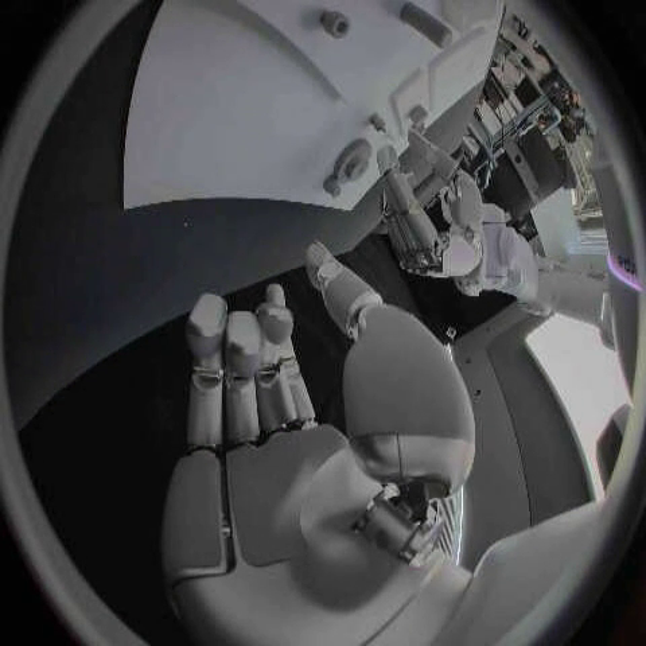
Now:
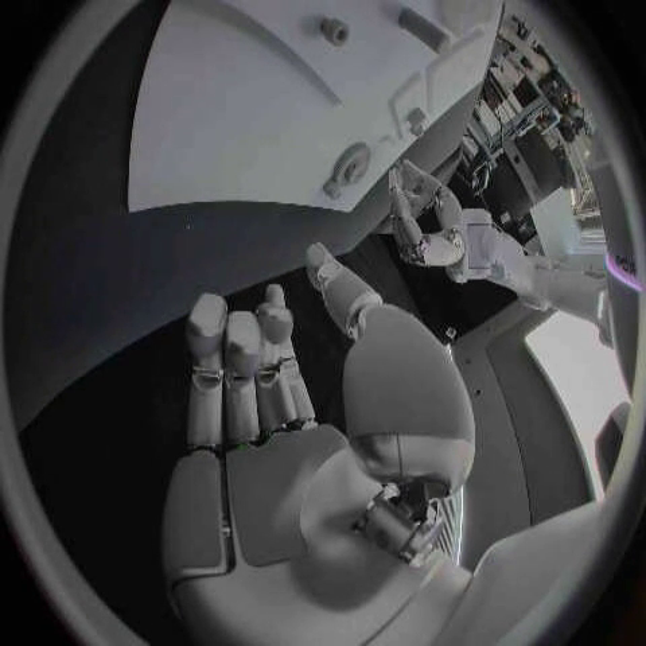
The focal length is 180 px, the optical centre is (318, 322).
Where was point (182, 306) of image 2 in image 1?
[180, 305]
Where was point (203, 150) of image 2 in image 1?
[201, 145]
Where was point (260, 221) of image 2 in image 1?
[259, 219]
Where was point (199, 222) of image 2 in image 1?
[197, 220]
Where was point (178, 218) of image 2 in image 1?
[175, 216]
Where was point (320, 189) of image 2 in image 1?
[320, 186]
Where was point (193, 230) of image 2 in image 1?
[190, 228]
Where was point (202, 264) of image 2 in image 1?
[200, 263]
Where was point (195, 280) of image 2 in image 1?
[194, 279]
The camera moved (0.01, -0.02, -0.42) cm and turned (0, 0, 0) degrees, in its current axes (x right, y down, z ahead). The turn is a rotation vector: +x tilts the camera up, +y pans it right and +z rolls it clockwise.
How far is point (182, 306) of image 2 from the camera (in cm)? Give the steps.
Same point in image 1: (180, 305)
Lens distortion: too large to triangulate
Depth ≈ 22.7 cm
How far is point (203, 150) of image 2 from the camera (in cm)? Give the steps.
Same point in image 1: (201, 145)
Lens distortion: too large to triangulate
Depth ≈ 9.1 cm
